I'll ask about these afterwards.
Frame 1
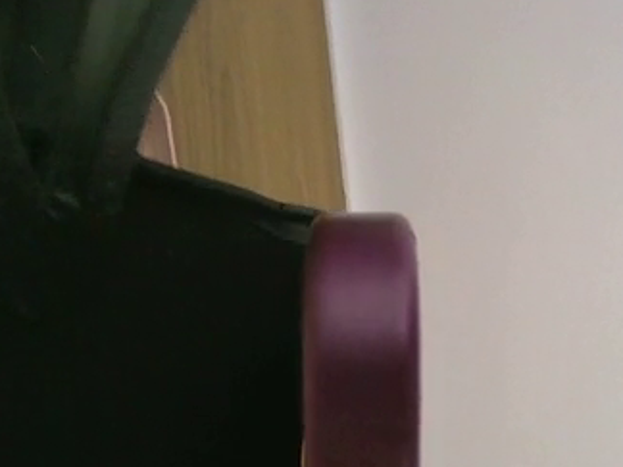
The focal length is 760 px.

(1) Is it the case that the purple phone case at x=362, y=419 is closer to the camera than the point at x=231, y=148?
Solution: yes
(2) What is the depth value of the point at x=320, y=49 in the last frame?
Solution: 566 mm
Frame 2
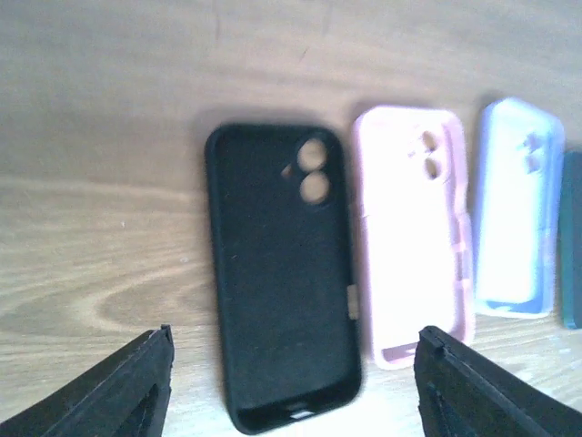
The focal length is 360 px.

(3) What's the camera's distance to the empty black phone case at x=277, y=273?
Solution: 184 mm
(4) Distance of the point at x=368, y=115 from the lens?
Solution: 207 mm
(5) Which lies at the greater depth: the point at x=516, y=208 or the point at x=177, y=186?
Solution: the point at x=516, y=208
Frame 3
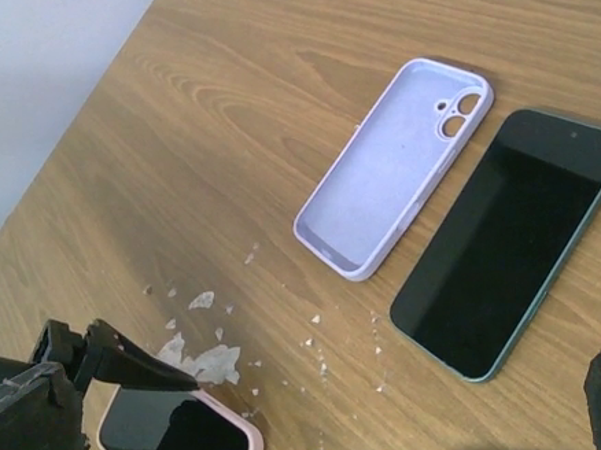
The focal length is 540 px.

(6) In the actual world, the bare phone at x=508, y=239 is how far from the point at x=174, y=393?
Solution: 248 mm
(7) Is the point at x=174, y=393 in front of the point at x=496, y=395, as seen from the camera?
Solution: no
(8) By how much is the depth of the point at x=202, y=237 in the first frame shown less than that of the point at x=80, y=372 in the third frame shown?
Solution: 170 mm
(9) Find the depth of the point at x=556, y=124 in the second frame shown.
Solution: 284 mm
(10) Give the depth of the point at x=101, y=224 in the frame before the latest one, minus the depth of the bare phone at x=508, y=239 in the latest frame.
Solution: -122 mm
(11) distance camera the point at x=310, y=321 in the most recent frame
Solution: 348 mm
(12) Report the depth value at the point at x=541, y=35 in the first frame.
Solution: 519 mm
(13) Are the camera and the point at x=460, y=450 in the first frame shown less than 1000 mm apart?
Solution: yes
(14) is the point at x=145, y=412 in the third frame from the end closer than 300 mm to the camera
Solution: yes
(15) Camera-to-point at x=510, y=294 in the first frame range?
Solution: 524 mm
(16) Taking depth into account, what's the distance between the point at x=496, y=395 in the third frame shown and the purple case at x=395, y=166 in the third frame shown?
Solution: 153 mm
